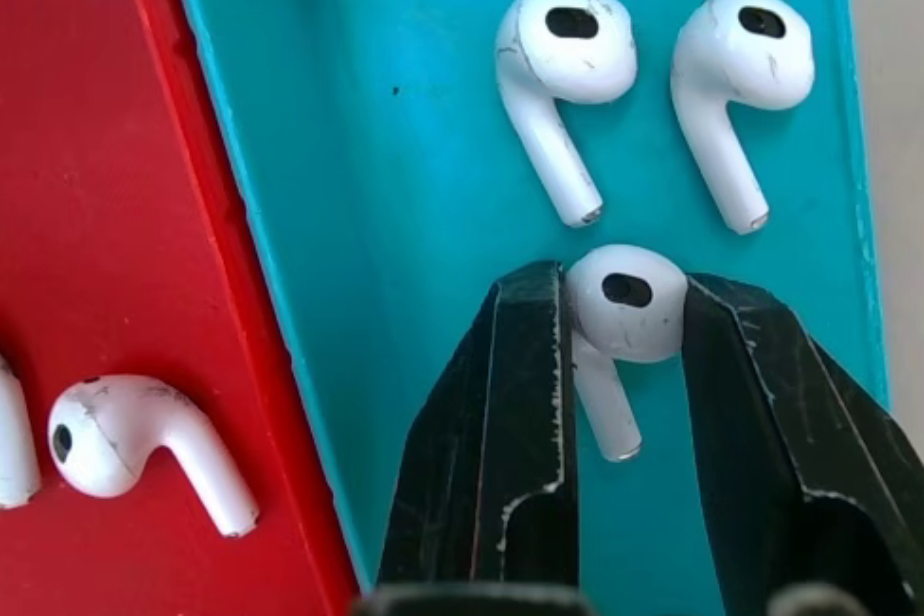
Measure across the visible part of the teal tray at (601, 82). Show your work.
True size ≈ 8.3 cm
Endpoints: (242, 191), (848, 9)
Size in pixels = √((848 - 242)² + (191 - 9)²) = 633 px
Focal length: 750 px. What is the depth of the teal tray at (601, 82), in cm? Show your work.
Depth = focal length · true size / size in pixels = 750 · 8.3 / 633 = 9.8 cm
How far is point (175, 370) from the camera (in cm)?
12.6
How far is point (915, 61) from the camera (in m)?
0.105
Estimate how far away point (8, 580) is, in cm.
13.8
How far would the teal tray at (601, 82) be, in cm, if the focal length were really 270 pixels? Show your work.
Depth = focal length · true size / size in pixels = 270 · 8.3 / 633 = 3.5 cm
